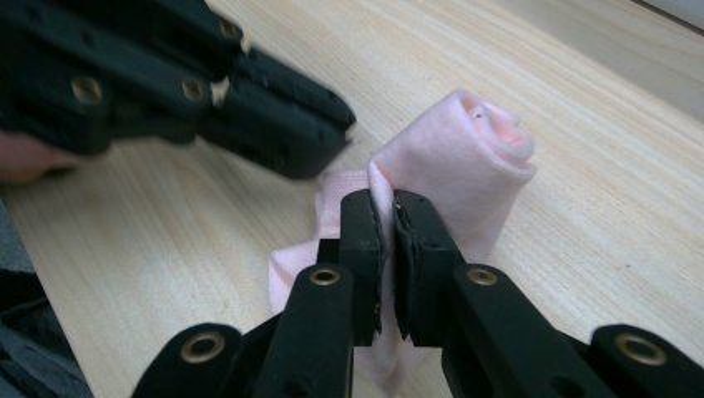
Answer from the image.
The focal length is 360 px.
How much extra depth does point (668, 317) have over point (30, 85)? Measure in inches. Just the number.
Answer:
1.6
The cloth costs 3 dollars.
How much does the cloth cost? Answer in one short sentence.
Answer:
The cloth costs 3 dollars.
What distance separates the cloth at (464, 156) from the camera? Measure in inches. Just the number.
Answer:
3.2
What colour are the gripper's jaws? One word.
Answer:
Black
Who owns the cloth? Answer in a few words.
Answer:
Can't tell from the photo.
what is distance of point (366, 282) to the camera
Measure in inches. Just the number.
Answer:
2.8
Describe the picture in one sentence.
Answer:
A black gripper pinches a bunched pink cloth on a light wood-grain surface, with another black gripper at the upper left.
